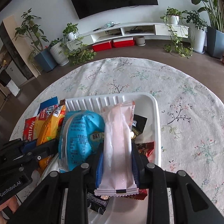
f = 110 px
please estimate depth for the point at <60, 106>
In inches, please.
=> About 5.4 inches from the camera.
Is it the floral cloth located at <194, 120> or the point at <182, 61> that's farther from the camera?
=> I'd go with the point at <182, 61>.
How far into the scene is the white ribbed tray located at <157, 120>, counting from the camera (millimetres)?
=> 124 millimetres.
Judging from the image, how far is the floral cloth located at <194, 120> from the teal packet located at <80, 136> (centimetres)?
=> roughly 17.1 centimetres
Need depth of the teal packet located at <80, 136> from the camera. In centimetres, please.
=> Maybe 10.4 centimetres.
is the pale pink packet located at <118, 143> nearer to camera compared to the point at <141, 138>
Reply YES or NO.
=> YES
